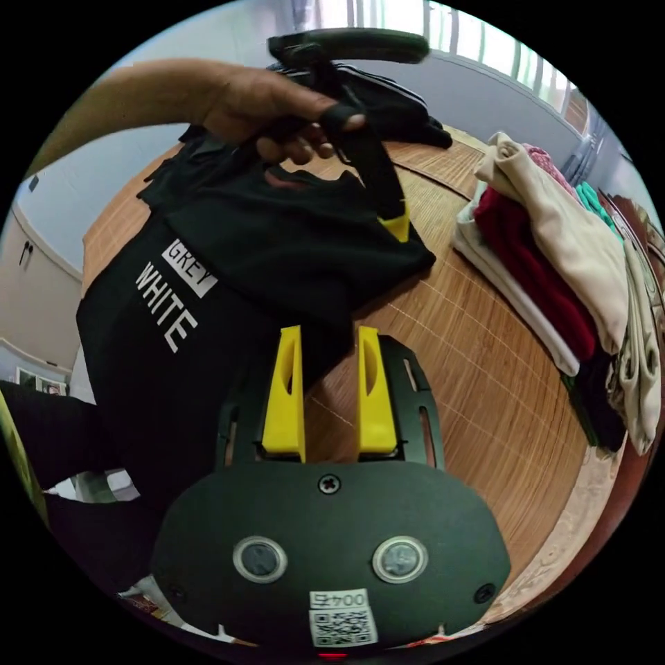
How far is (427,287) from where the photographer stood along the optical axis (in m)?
0.188

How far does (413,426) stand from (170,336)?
240mm

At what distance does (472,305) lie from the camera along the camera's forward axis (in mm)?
184

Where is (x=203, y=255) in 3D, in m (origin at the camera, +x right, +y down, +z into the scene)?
(-0.161, -0.101, 0.194)

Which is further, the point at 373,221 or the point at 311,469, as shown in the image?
the point at 373,221

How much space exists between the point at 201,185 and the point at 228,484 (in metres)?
0.438

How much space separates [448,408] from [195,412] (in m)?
0.236

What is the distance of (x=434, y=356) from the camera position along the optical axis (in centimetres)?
16.7

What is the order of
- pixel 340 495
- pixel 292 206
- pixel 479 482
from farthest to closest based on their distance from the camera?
pixel 292 206, pixel 479 482, pixel 340 495

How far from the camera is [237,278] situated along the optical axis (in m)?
0.181

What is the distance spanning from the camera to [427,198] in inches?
9.30

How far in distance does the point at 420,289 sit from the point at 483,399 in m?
0.133

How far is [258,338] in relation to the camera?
16.7 centimetres

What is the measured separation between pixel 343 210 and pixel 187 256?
21.8cm

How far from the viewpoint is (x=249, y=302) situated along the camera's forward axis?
0.178m

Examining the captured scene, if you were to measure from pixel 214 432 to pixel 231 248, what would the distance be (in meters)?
0.195

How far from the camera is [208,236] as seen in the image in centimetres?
20.1

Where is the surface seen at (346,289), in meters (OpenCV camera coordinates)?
(0.012, -0.043, 0.174)

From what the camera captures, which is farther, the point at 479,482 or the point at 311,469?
the point at 479,482

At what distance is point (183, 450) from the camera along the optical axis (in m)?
0.134

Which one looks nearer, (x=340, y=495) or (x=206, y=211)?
(x=340, y=495)

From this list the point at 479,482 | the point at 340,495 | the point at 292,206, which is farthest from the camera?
the point at 292,206

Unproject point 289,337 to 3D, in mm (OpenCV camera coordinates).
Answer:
(-24, 0, 104)
